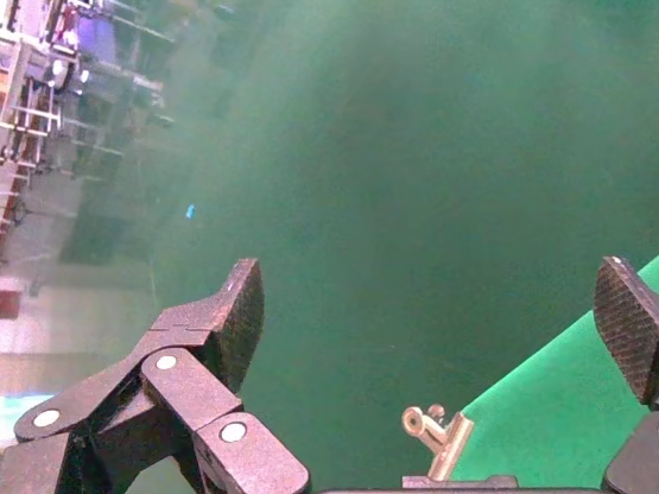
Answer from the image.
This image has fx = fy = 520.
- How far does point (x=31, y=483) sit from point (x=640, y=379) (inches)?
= 4.9
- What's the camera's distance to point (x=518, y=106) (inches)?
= 19.5
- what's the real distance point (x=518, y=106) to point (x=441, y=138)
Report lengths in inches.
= 4.1
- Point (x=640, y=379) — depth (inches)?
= 4.6
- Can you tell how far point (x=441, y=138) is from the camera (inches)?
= 22.7
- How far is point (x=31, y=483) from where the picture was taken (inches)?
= 3.3
